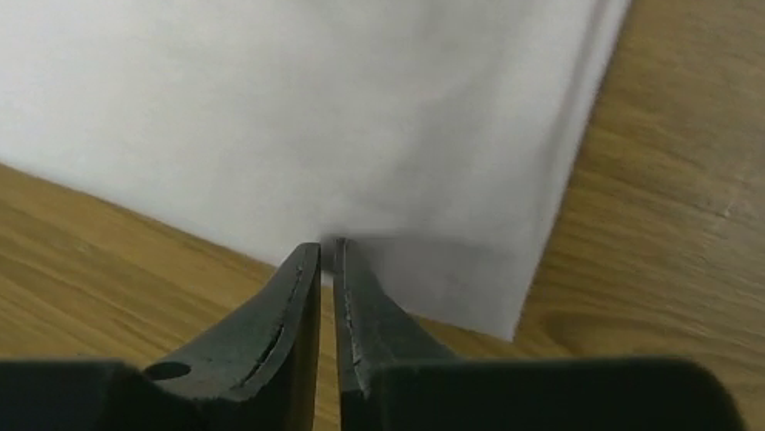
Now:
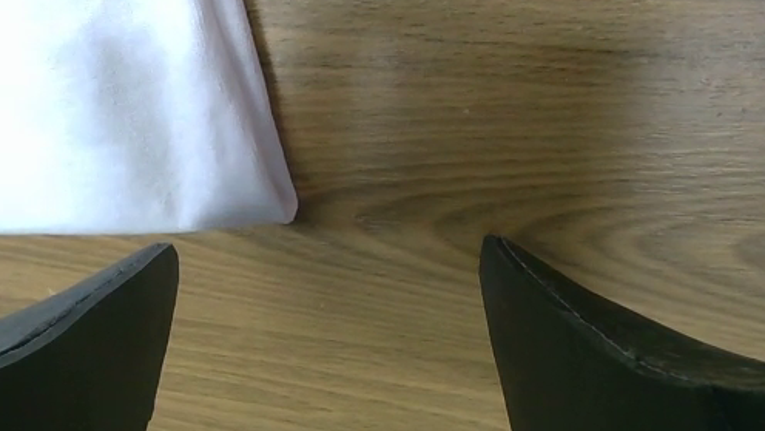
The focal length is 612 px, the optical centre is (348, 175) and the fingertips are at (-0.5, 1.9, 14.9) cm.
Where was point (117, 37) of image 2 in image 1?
[444, 126]
